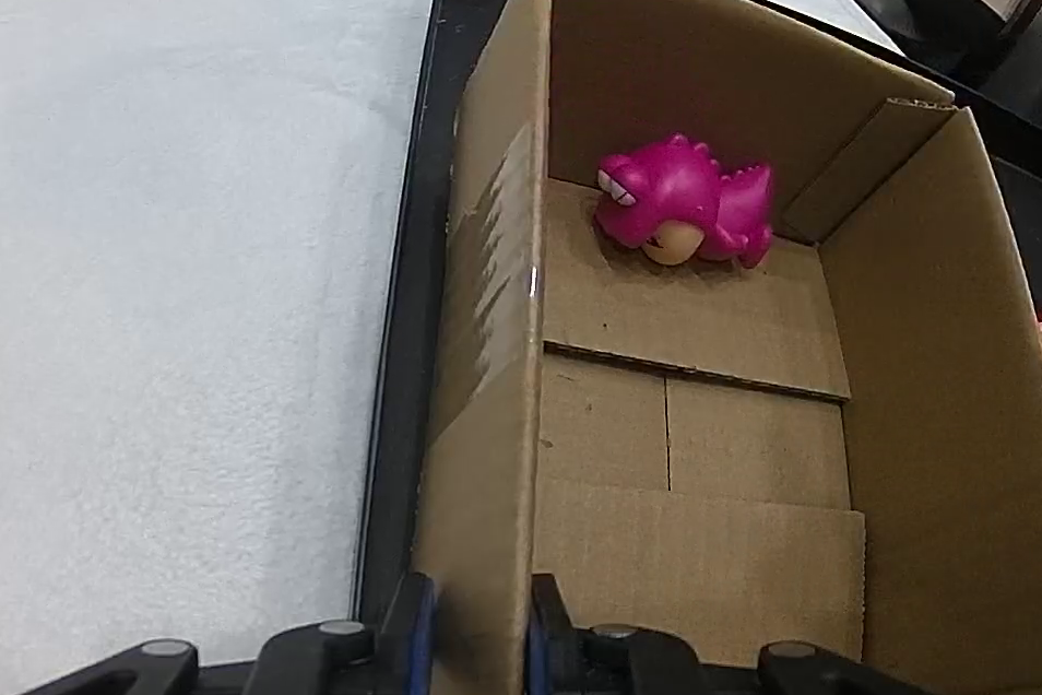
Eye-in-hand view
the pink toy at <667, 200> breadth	1.6 inches.
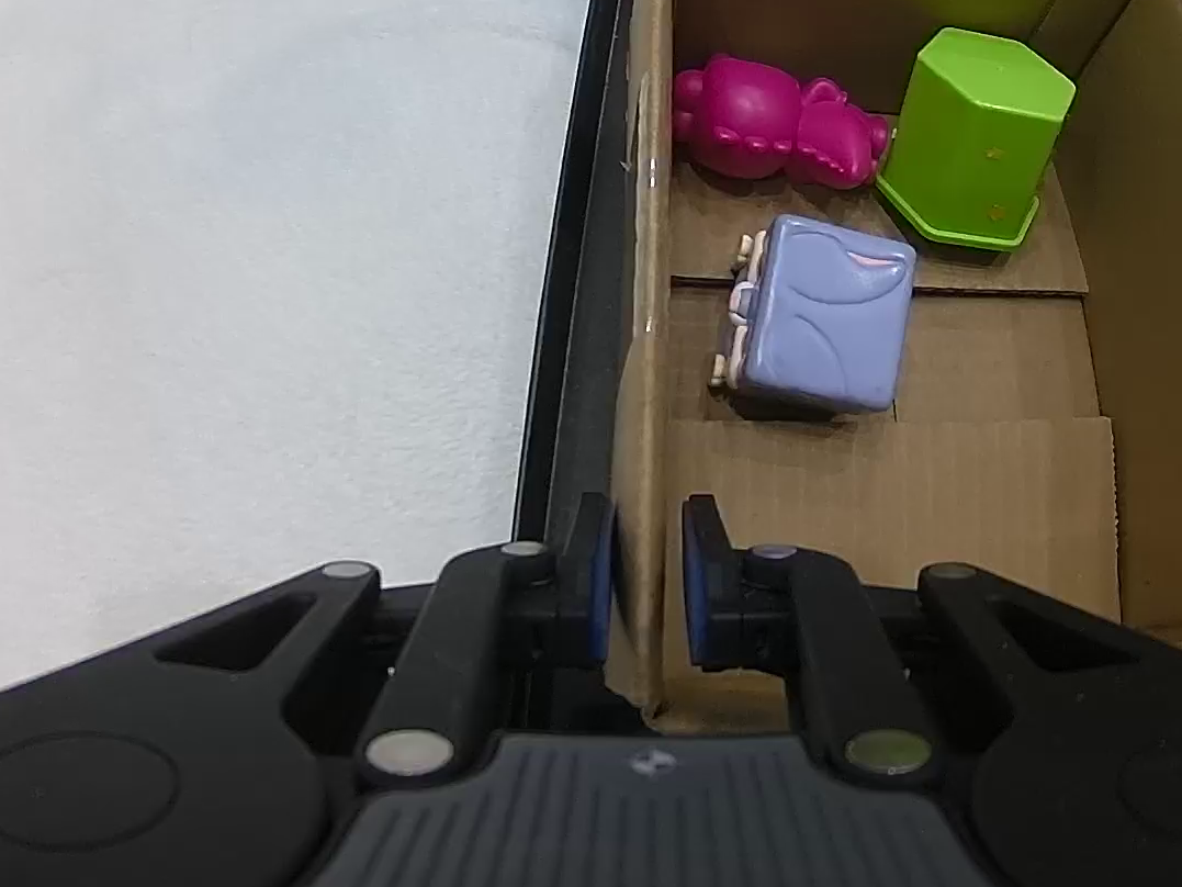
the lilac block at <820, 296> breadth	1.8 inches.
